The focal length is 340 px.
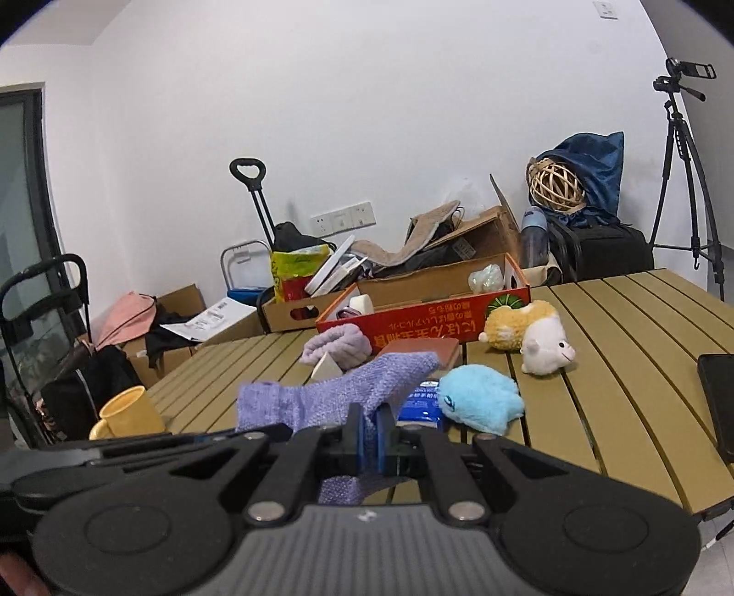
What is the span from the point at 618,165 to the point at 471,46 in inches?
25.69

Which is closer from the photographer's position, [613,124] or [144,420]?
[144,420]

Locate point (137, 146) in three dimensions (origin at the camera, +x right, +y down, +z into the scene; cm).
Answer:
(-125.3, -100.4, 132.9)

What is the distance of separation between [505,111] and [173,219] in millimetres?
1557

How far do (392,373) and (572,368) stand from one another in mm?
297

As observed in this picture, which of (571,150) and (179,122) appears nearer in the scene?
(571,150)

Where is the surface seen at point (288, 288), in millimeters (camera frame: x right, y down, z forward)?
(-179, -97, 746)

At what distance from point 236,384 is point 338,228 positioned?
86.2cm

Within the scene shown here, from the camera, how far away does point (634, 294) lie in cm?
44.9

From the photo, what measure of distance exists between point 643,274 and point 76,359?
162.0 centimetres

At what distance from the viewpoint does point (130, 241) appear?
5.201 feet

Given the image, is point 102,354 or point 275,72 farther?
point 275,72

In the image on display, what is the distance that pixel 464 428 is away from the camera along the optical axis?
1.035 ft

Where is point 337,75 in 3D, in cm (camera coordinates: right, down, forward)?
(-11.8, -96.4, 101.9)

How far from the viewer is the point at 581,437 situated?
0.810 ft

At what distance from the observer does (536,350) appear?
0.34 m

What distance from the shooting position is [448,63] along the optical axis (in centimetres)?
90.4

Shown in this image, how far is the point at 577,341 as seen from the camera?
0.39 metres

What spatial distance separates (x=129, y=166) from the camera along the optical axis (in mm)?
1390

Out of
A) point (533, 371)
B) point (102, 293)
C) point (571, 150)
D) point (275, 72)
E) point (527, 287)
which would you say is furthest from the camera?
point (102, 293)

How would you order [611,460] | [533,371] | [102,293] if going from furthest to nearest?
1. [102,293]
2. [533,371]
3. [611,460]

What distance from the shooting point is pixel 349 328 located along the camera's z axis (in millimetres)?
482

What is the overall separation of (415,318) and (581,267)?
37.6 cm
